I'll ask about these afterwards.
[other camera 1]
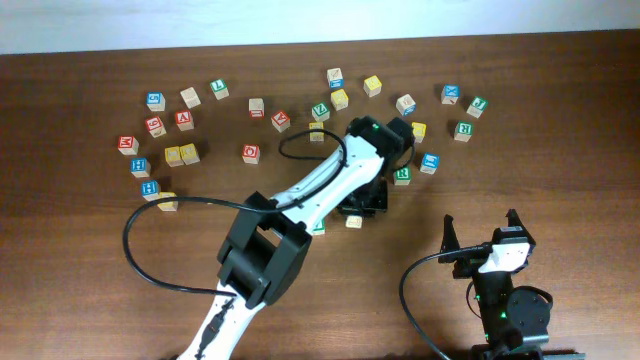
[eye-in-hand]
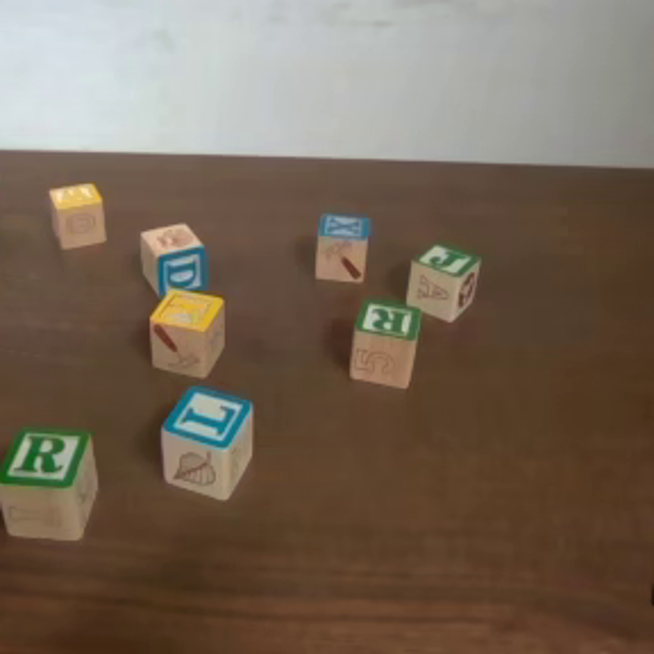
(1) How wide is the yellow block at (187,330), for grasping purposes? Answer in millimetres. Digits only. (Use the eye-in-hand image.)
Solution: 38
